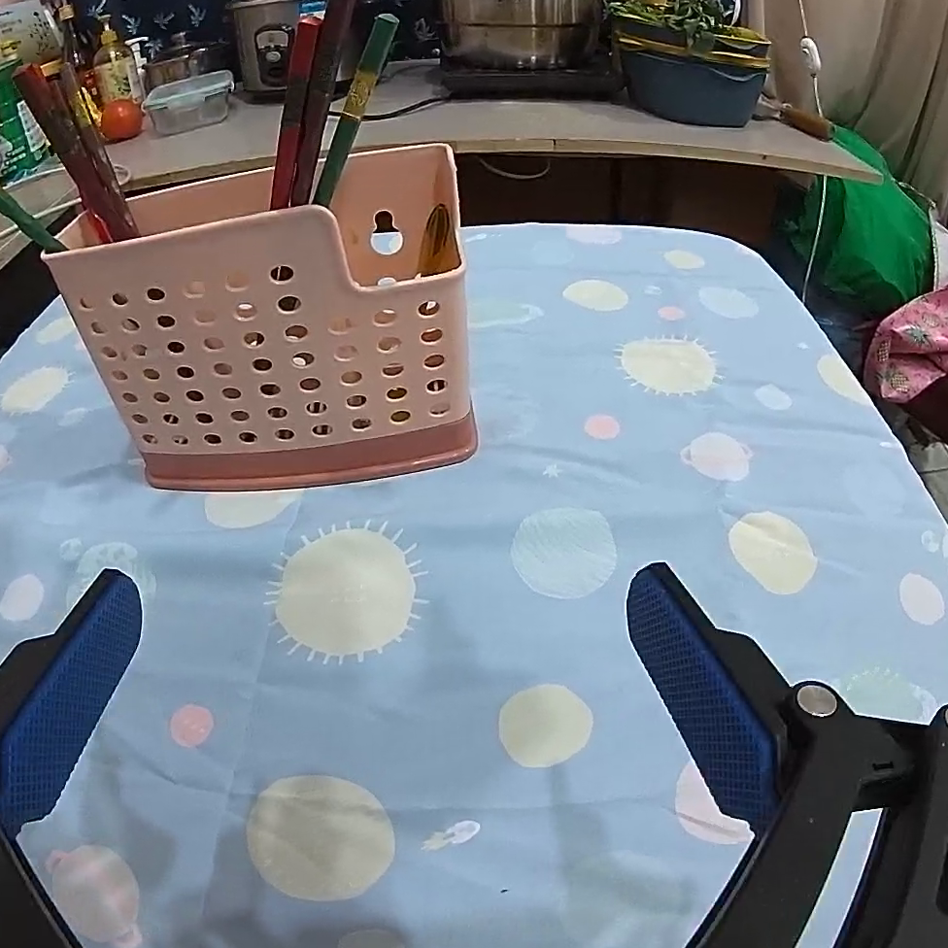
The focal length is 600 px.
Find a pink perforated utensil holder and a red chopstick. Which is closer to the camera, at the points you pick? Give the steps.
Pink perforated utensil holder: pixel (259, 349), depth ≈ 25.6 cm
Red chopstick: pixel (308, 33), depth ≈ 15.7 cm
Compare the depths: 15.7 < 25.6
Closer to the camera: red chopstick
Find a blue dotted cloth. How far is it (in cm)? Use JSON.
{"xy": [383, 769], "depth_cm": 19.2}
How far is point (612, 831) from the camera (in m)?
0.159
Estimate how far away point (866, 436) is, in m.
0.273
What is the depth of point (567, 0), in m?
0.697
